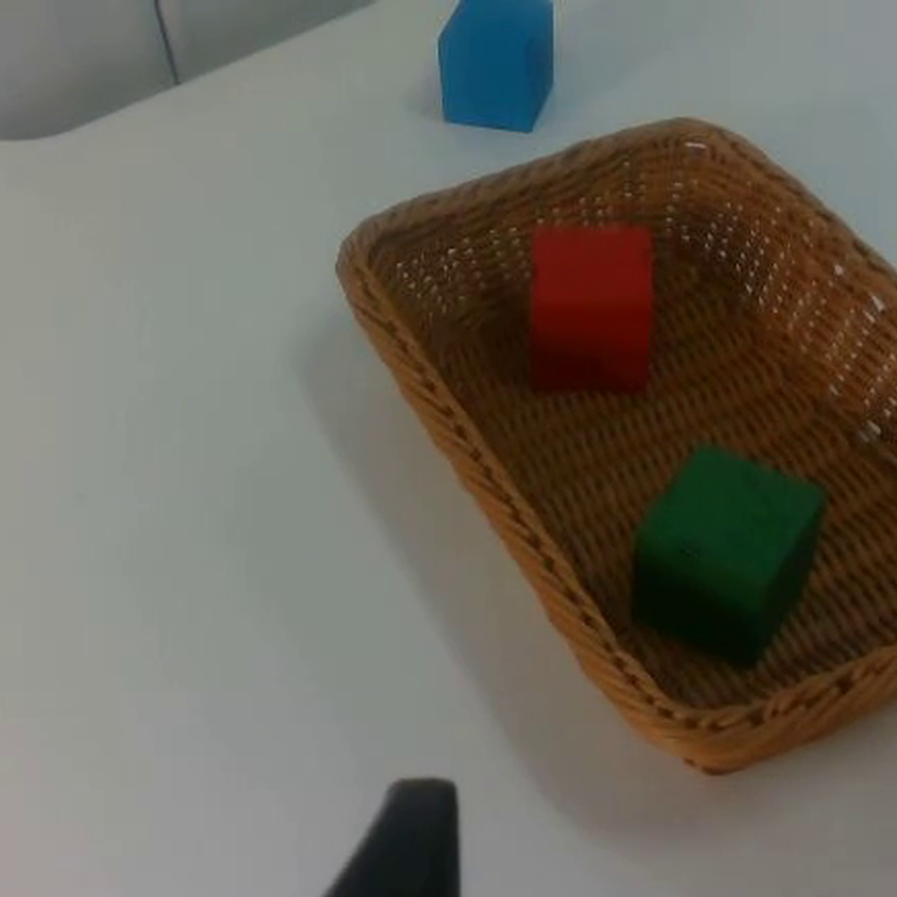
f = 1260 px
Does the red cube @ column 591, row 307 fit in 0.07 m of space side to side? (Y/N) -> Y
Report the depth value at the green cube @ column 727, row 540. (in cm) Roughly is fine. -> 42 cm
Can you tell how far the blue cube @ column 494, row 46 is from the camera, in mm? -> 656 mm
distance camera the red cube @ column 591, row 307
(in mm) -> 510 mm
